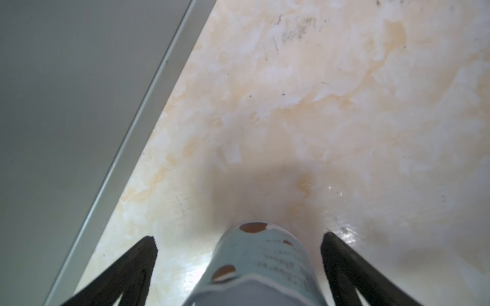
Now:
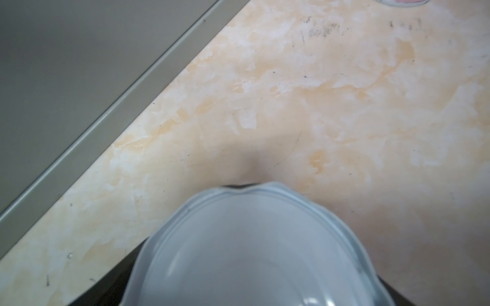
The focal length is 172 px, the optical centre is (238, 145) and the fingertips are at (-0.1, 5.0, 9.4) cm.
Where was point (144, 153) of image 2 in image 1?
[147, 203]
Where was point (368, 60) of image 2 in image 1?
[352, 57]
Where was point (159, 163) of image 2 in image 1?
[163, 210]
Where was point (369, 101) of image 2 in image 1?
[354, 109]
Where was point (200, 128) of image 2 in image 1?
[191, 171]
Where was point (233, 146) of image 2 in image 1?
[223, 183]
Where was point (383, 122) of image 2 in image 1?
[370, 130]
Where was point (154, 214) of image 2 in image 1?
[169, 254]
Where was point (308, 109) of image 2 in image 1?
[290, 131]
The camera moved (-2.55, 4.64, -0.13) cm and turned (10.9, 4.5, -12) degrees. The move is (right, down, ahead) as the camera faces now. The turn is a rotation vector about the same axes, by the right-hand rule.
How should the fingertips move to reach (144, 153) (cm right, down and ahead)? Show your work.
Match in image 1: (147, 203)
Lens distortion: small
Without the rotation = (147, 203) rotated by (-10.9, -4.5, 12) degrees = (105, 221)
Parallax in y = 221 − 153 = 68 px
Pixels from centre = 221 − 145 = 76 px
Depth = (focal length × move down − pixels from centre × move ahead) / parallax = (172 × 4.64 − 76 × (-0.13)) / 68 = (798.08 − (-9.88)) / 68 = 807.96 / 68 = 11.9 cm
Right of the camera = (x − centre x) × depth / focal length = (144 − 238) × 11.9 / 172 = -6.5 cm
Down from the camera = (y − centre y) × depth / focal length = (153 − 145) × 11.9 / 172 = 0.6 cm
Offset = (right, down, depth) − fingertips = (-6.5, 0.6, 11.9) − (-0.1, 5.0, 9.4) = (-6.4, -4.4, 2.5) cm
Would closing now pinch that exact spot? no
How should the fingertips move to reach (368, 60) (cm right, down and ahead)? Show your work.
Match in image 1: (352, 57)
Lens distortion: small
Without the rotation = (352, 57) rotated by (-10.9, -4.5, 12) degrees = (338, 119)
Parallax in y = 119 − 60 = 59 px
Pixels from centre = 119 − 145 = -26 px
Depth = (focal length × move down − pixels from centre × move ahead) / parallax = (172 × 4.64 − (-26) × (-0.13)) / 59 = (798.08 − 3.38) / 59 = 794.7 / 59 = 13.5 cm
Right of the camera ≈ 10.3 cm
Down from the camera ≈ -6.3 cm
Offset = (right, down, depth) − fingertips = (10.3, -6.3, 13.5) − (-0.1, 5.0, 9.4) = (10.4, -11.3, 4.1) cm
Would closing now pinch that exact spot? no
